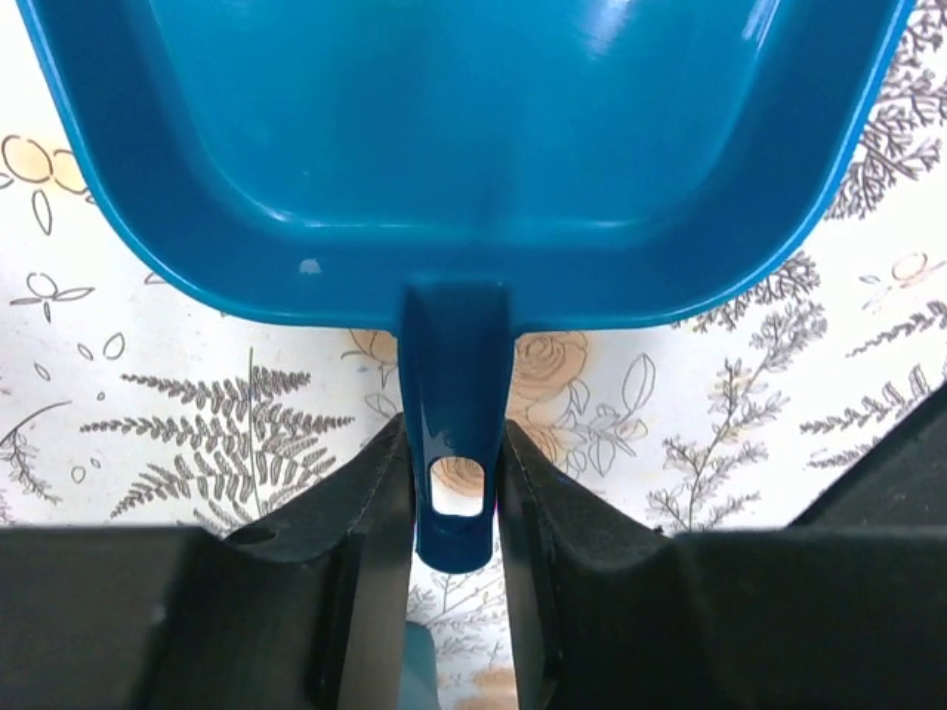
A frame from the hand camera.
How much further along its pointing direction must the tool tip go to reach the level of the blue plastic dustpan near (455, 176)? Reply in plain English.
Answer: Around 0.015 m to go.
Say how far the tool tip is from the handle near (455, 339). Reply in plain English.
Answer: I estimate 0.050 m.
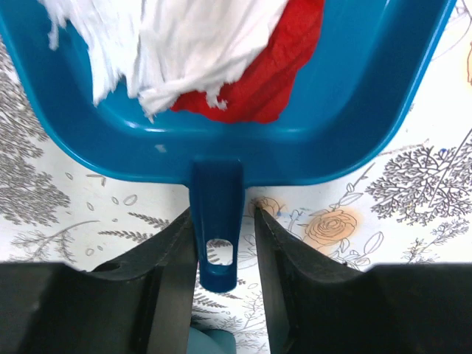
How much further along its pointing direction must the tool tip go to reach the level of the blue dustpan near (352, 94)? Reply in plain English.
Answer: Around 0.011 m to go.
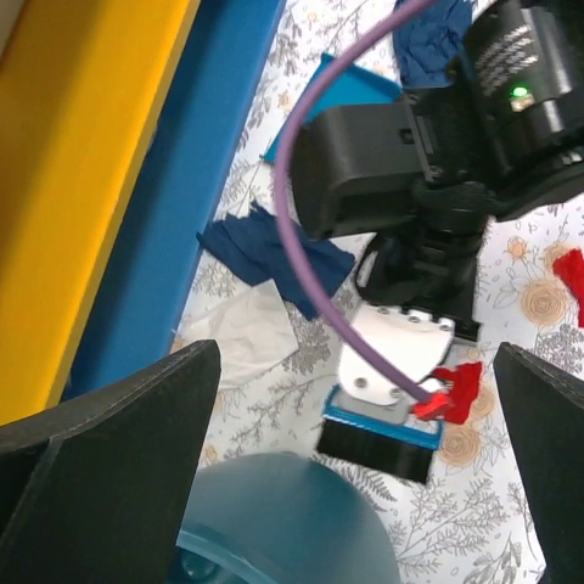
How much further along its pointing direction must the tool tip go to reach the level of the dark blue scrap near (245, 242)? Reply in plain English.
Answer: Around 0.245 m to go.
